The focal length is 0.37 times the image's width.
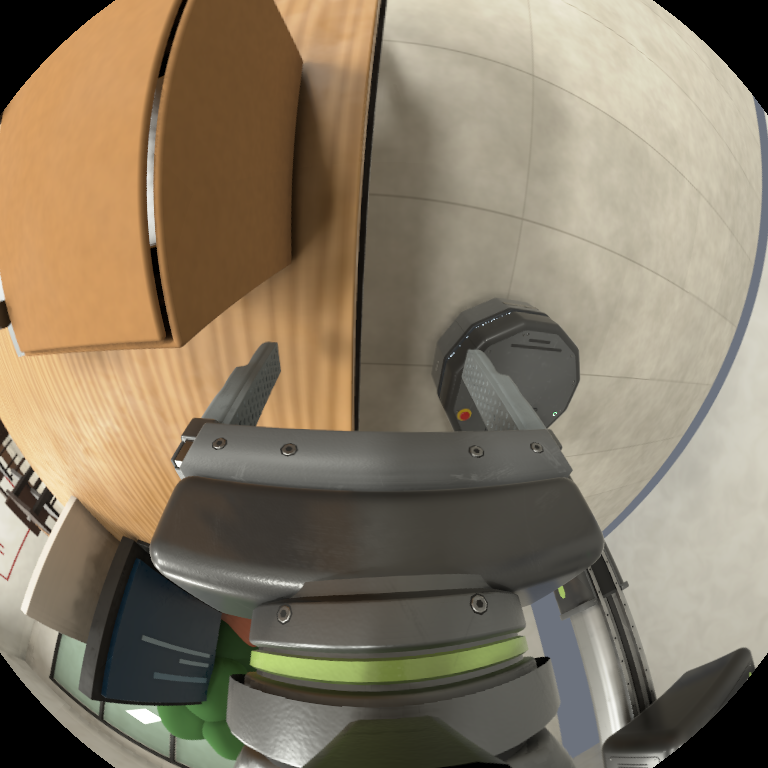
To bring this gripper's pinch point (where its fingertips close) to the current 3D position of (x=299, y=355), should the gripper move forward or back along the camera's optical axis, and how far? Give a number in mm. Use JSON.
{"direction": "forward", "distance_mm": 31}

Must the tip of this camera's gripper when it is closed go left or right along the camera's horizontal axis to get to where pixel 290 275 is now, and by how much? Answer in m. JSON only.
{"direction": "left", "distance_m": 0.053}

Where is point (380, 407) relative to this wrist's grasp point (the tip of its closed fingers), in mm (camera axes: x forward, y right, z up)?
(1012, -8, -112)

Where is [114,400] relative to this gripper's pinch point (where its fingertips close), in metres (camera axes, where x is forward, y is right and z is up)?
(0.042, -0.283, -0.032)

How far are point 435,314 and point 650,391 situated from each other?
5.247 ft

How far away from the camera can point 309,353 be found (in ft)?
0.635

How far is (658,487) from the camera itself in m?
2.093

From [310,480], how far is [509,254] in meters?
1.017

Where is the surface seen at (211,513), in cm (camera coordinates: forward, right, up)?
(4.9, -3.8, -2.8)

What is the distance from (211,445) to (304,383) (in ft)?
0.466

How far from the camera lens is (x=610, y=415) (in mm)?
1324

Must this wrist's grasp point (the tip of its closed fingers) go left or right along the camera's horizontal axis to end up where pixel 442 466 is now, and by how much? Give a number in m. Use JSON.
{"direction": "right", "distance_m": 0.021}

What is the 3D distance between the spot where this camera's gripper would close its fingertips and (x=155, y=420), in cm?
24.0

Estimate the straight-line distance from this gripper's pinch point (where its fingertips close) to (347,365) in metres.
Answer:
0.043

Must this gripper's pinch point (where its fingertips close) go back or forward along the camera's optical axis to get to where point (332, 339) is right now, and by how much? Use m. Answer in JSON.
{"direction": "forward", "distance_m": 0.026}

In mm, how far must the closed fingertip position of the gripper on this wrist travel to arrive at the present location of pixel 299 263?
76

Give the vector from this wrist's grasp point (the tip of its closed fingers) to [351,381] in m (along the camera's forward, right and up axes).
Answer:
(0.046, -0.018, -0.012)

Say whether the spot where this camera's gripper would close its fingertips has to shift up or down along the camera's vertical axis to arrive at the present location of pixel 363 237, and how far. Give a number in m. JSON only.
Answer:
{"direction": "up", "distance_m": 0.098}

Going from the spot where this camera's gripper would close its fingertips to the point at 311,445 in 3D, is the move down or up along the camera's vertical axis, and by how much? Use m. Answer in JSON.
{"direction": "down", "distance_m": 0.030}

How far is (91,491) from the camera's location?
31.7 cm
